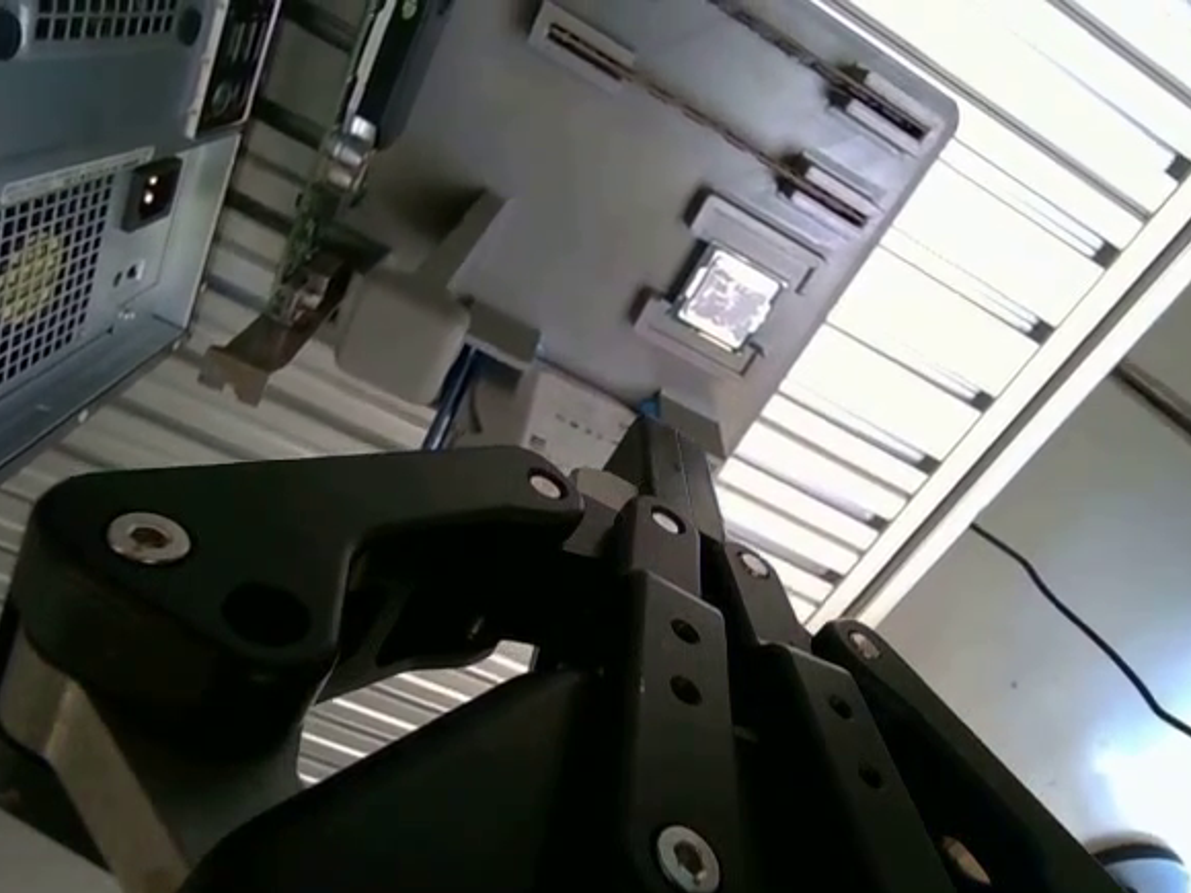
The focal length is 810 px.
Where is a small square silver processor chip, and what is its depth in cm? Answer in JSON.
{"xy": [725, 302], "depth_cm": 33.7}
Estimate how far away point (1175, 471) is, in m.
1.193
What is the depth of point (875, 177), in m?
0.321
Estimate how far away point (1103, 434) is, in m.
1.148
